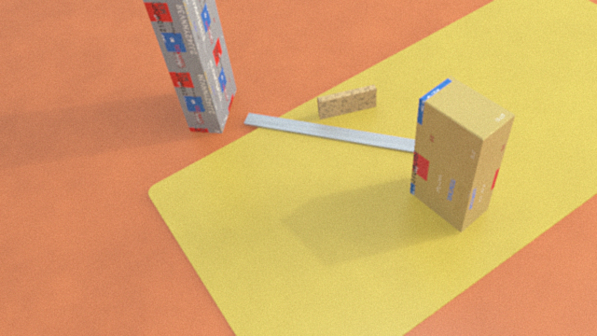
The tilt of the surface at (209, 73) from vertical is 1 deg.
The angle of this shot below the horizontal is 50 deg.
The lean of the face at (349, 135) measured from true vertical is 88 deg.
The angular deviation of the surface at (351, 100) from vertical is 1 deg.
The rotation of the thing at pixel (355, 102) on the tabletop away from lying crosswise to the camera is 13 deg.
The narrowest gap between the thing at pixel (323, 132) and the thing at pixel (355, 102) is 0.8cm.
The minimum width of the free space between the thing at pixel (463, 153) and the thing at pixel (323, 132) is 1.6cm.
